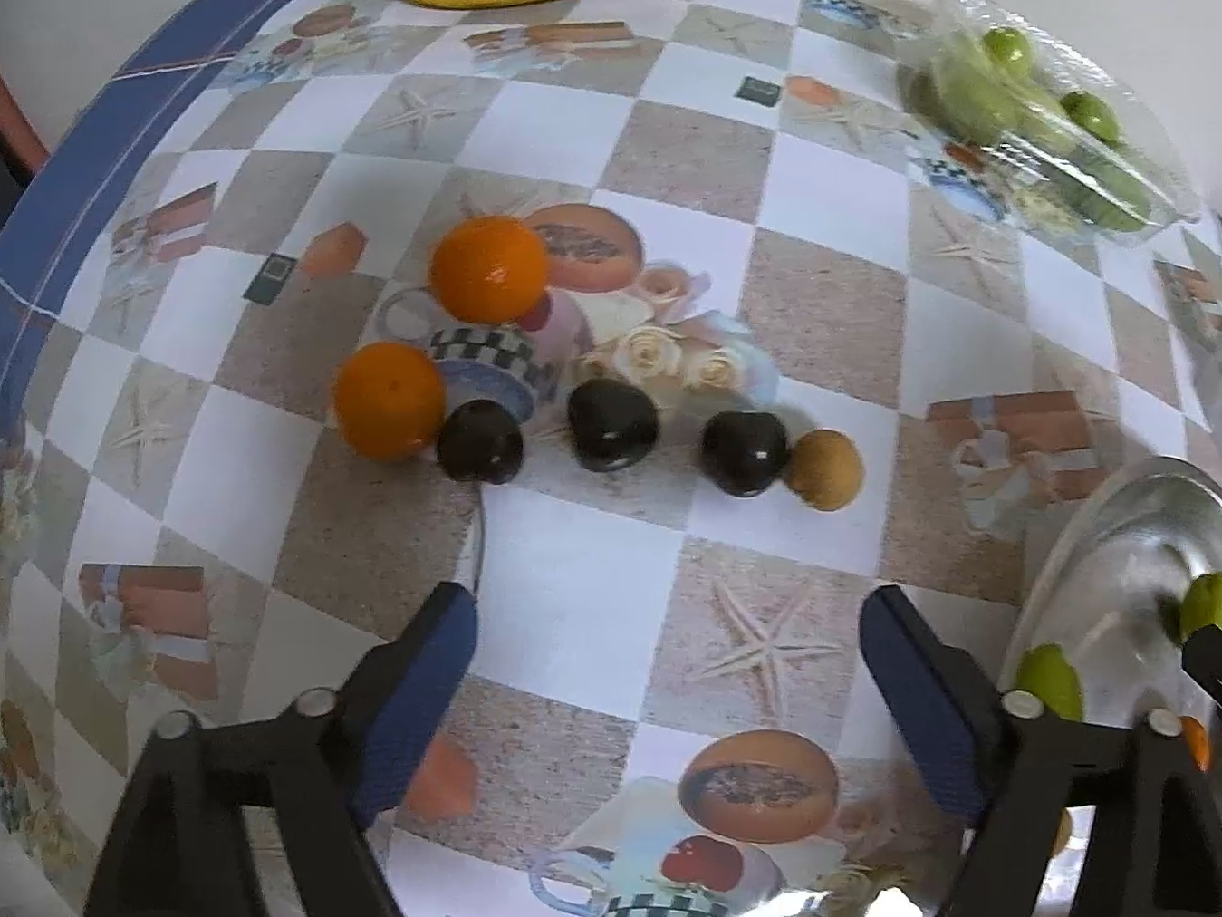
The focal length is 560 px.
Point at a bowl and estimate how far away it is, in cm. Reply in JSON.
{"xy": [1107, 568], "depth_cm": 17.8}
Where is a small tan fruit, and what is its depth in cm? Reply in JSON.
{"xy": [826, 470], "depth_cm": 16.1}
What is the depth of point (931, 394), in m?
0.20
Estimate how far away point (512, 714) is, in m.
0.15
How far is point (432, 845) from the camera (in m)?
0.13
